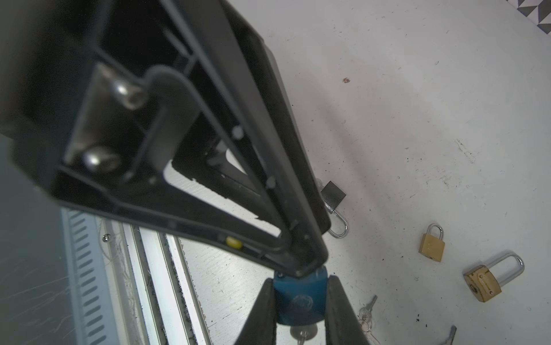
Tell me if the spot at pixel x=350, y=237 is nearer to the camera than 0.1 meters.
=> no
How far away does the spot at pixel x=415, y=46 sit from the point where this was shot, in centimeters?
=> 34.2 centimeters.
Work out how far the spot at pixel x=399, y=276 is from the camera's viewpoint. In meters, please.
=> The camera is 0.234 meters from the spot at pixel x=399, y=276.
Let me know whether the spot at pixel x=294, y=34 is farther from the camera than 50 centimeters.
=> no
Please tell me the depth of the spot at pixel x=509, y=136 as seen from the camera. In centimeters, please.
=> I'd estimate 28.9 centimeters.
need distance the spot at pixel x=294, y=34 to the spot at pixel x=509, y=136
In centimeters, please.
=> About 37.8 centimeters.
